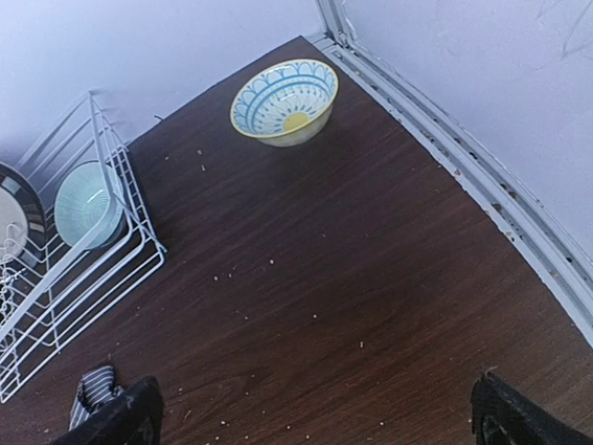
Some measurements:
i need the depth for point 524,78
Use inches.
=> 9.4 in, roughly.
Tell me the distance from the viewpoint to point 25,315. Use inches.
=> Point 25,315 sits about 17.2 in away.
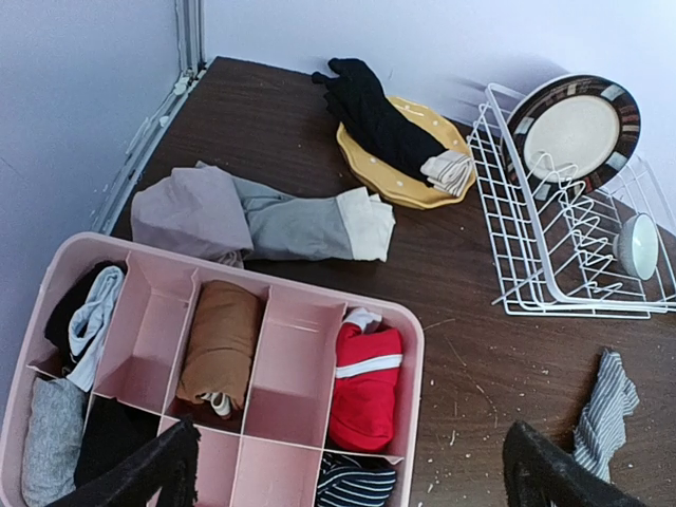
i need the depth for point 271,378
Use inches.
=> 12.1 in, roughly.
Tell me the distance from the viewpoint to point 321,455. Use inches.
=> Point 321,455 sits about 9.2 in away.
